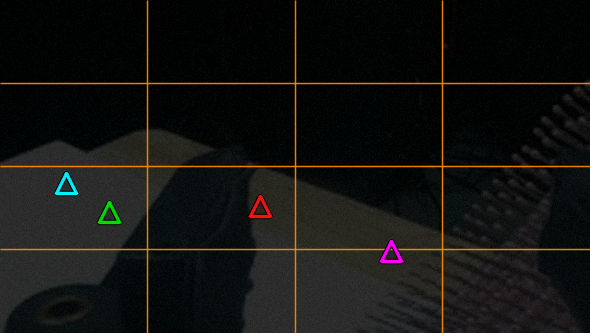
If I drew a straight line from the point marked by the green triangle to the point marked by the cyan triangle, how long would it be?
around 2.4 inches
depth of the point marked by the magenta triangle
around 17.5 inches
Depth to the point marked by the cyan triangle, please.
around 20.0 inches
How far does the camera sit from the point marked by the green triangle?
around 18.5 inches
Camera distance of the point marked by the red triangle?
around 19.8 inches
